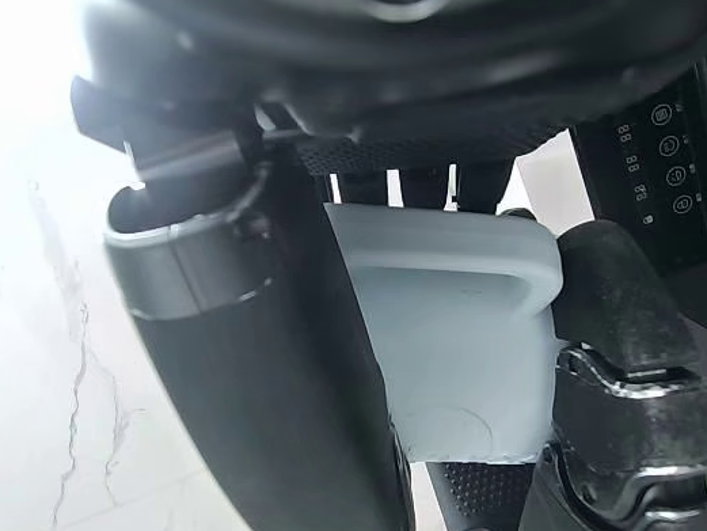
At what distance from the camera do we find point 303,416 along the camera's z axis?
0.07 m

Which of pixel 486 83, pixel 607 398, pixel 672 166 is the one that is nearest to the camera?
pixel 486 83

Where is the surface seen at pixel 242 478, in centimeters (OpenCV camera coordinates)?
(-1.9, 3.7, 6.9)

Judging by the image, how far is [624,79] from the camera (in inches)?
1.97

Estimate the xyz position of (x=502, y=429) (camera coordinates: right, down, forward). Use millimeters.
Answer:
(33, 36, 86)

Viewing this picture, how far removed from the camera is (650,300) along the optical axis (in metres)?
0.07

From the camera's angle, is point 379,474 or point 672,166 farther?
point 672,166

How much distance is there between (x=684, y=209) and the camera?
347 millimetres

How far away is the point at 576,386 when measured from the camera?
2.90 inches

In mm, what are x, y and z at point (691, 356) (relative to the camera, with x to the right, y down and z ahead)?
(57, 15, 66)

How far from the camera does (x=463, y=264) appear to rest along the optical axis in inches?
2.87

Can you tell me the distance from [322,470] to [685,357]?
6.5 cm

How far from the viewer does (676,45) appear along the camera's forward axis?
0.05 meters

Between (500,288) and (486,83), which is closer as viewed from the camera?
(486,83)

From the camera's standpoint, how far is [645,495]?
66 mm

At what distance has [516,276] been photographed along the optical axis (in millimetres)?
73

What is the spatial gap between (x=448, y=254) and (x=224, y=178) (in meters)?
0.04

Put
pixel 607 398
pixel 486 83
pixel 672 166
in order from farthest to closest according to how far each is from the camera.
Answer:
pixel 672 166, pixel 607 398, pixel 486 83

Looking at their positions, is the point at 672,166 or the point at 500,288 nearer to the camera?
the point at 500,288

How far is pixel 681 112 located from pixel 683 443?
363 mm

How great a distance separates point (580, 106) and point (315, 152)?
42 millimetres

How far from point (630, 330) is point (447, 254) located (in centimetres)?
3.3

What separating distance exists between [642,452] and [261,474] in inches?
2.55
